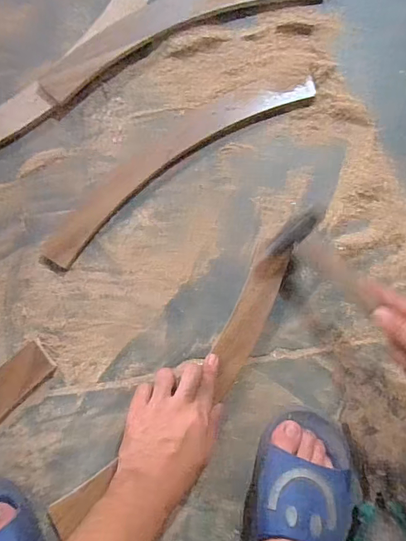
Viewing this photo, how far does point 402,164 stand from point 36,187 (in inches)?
20.17

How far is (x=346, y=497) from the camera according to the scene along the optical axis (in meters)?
0.502

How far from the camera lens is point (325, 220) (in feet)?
1.917

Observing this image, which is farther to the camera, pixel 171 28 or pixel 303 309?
pixel 171 28

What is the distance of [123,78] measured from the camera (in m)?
0.614

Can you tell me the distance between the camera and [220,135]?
23.69 inches

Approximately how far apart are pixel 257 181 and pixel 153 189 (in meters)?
0.145

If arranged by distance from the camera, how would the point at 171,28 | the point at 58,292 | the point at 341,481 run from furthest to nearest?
the point at 171,28 → the point at 58,292 → the point at 341,481

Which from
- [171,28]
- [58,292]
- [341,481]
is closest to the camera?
[341,481]

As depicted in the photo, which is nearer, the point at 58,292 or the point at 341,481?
the point at 341,481

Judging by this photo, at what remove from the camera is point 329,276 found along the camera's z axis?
57.1 centimetres

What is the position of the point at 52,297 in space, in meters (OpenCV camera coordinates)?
(-0.198, 0.036, 0.561)

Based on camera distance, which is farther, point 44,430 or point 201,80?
point 201,80

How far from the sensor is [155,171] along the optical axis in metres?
0.592

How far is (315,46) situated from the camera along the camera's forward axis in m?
0.620

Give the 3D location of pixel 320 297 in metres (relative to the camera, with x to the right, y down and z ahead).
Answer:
(0.156, 0.035, 0.567)

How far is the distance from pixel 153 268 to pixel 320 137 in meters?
0.298

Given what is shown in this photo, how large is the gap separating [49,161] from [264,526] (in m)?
0.527

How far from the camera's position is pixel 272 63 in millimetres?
610

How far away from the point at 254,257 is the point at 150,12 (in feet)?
1.286

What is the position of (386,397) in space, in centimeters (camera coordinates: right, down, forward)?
(23.4, 16.2, 55.0)

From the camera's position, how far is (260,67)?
61.0cm

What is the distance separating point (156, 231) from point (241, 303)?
149mm
